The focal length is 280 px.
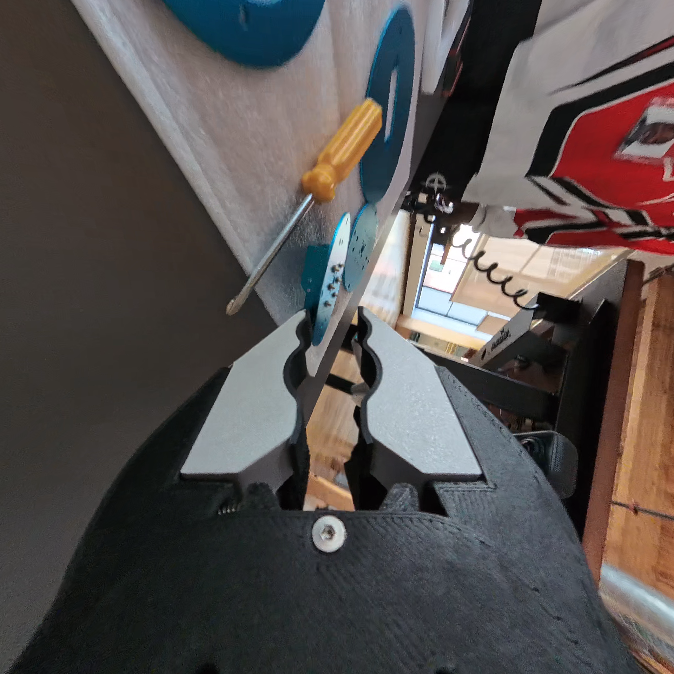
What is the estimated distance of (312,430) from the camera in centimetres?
316.8

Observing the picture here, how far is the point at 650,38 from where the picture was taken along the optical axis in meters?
0.361

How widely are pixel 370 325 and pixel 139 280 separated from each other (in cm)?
8.0

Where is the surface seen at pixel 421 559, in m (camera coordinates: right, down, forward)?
(0.014, 0.037, 0.047)

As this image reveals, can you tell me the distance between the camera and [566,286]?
4.496 metres

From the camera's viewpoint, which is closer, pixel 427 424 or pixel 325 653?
pixel 325 653

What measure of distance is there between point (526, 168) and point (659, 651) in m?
2.930

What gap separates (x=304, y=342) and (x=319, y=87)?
0.376 feet

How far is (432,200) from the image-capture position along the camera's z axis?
2.360 ft

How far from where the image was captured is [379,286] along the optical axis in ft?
12.993

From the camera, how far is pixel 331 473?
3.604 metres

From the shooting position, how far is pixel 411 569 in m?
0.046

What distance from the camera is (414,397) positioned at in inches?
3.26

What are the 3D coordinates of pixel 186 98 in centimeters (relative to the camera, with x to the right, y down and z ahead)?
(-4.0, -6.4, 7.6)

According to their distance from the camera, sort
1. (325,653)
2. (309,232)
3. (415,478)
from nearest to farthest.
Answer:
(325,653) → (415,478) → (309,232)

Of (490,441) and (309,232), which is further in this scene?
(309,232)

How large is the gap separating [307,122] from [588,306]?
84.5 cm

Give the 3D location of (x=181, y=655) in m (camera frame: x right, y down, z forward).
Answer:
(-0.021, 0.043, 0.038)

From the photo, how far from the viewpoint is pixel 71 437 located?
0.079 m

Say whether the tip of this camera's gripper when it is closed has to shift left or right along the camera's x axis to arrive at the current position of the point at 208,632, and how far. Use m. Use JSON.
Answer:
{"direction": "left", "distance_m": 0.018}

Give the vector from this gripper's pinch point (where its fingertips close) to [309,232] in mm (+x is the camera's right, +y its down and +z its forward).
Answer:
(-15, -46, 10)

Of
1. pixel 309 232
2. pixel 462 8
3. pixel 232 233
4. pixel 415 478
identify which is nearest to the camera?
pixel 415 478

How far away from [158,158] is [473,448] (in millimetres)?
111

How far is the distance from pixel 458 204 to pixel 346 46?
0.669 metres

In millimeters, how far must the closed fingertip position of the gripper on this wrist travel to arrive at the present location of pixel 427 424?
90

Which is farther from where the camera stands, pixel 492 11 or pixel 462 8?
pixel 492 11

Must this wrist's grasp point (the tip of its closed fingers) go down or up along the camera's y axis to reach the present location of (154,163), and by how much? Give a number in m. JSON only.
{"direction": "up", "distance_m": 0.032}
